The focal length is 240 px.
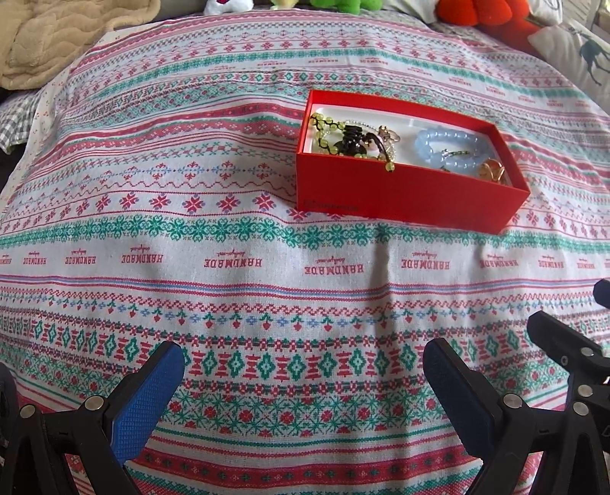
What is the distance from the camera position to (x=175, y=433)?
0.431 ft

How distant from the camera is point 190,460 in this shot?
123 mm

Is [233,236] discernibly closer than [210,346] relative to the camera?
No

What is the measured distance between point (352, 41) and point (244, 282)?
0.40m

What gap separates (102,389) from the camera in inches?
5.63

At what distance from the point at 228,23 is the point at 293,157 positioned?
34.8cm

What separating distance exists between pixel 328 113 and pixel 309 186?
81 mm

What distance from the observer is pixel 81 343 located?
0.514 feet

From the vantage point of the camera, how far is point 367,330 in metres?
0.17

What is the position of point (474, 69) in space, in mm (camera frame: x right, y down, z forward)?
(291, -320, 332)

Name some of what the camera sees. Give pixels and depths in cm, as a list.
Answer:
- patterned cloth (190, 190): 21.4 cm

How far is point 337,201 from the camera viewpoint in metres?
0.21

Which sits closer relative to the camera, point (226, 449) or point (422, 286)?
point (226, 449)

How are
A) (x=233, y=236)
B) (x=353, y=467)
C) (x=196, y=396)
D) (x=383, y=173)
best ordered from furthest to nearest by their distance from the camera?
(x=233, y=236), (x=383, y=173), (x=196, y=396), (x=353, y=467)

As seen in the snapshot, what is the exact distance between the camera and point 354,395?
14.7cm

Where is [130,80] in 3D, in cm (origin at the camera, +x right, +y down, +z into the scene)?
(-29.7, -29.9, 33.5)

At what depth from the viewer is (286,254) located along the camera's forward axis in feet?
0.64

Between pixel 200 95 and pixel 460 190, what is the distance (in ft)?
0.97
